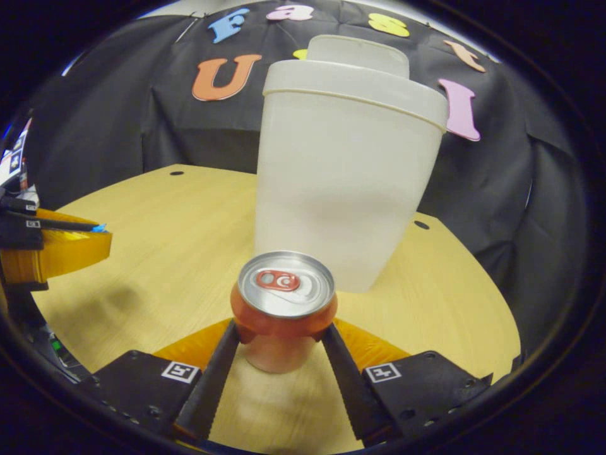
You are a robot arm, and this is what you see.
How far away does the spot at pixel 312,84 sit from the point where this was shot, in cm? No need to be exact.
Its depth is about 14 cm.
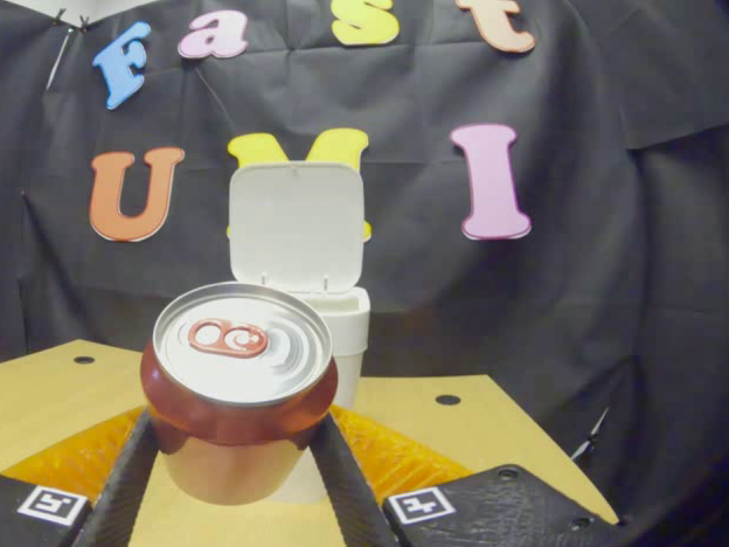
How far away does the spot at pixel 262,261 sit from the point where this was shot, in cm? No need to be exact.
Its depth is about 52 cm.
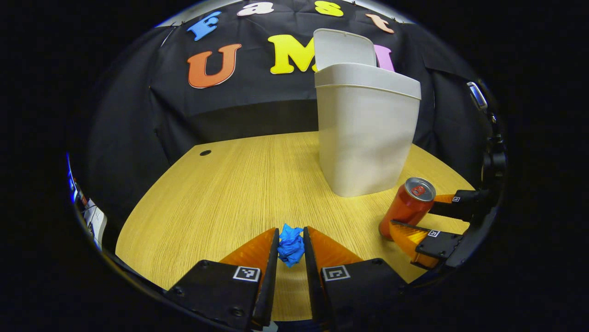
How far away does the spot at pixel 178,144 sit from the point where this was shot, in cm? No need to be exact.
Its depth is about 61 cm.
